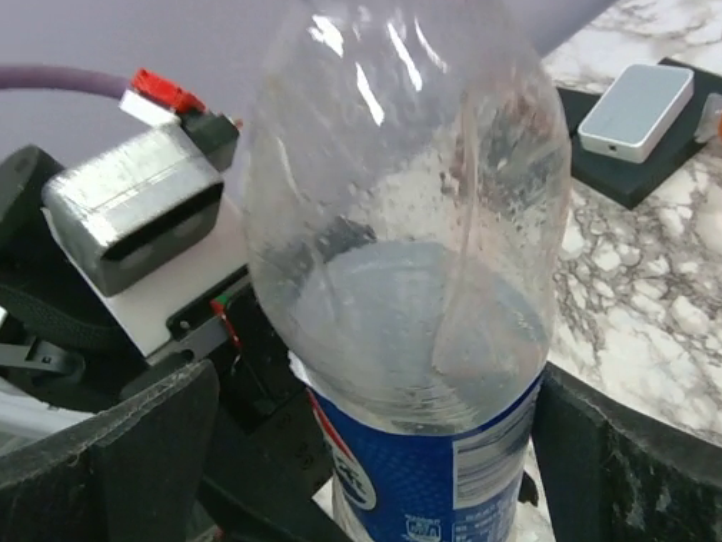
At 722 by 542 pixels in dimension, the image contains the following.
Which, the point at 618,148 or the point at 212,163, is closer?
the point at 212,163

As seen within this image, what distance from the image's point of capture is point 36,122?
57.4cm

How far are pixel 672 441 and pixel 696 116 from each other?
544 millimetres

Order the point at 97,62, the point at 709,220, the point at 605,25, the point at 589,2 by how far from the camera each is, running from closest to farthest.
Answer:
1. the point at 709,220
2. the point at 97,62
3. the point at 605,25
4. the point at 589,2

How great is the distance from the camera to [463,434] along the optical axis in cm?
10.8

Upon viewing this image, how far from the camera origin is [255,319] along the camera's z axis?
0.196m

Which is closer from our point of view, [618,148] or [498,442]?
[498,442]

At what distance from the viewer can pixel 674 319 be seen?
1.486ft

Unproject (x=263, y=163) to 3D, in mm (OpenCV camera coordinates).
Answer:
(-16, -18, 95)

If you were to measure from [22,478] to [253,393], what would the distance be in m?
0.134

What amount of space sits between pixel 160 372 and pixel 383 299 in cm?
10.8

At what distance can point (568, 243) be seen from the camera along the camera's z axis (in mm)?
543

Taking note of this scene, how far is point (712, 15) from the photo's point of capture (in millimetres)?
620

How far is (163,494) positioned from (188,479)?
0.014 m

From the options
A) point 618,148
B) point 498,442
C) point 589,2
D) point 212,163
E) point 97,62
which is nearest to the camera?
point 498,442

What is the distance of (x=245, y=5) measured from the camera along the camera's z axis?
1.934ft

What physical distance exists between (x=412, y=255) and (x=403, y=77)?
2.6 centimetres

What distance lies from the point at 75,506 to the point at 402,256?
0.205 feet

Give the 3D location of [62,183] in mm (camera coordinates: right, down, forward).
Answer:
(-77, -22, 149)

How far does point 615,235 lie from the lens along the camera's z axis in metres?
0.523

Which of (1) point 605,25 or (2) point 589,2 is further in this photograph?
(2) point 589,2

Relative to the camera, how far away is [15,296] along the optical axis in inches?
8.67

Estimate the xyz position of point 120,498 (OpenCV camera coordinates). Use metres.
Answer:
(-0.042, 0.040, 0.098)
